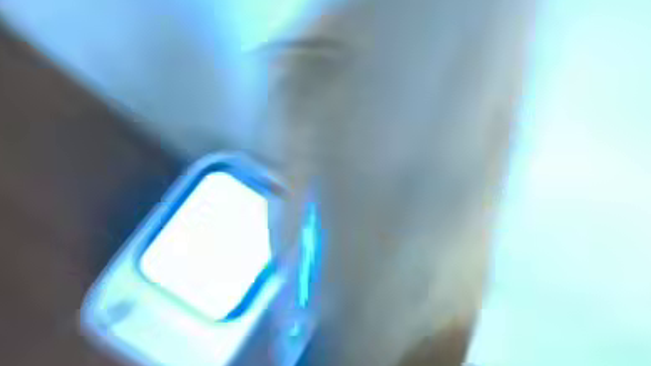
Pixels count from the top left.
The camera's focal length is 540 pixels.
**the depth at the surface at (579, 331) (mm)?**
Roughly 365 millimeters from the viewpoint.

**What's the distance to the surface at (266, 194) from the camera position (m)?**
Around 0.364 meters.

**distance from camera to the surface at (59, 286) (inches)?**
Looks like 14.5 inches.

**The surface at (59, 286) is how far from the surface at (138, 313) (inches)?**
Just about 2.6 inches.

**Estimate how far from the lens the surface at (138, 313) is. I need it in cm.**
Its depth is about 33.9 centimeters.

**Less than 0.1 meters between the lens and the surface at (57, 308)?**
No.

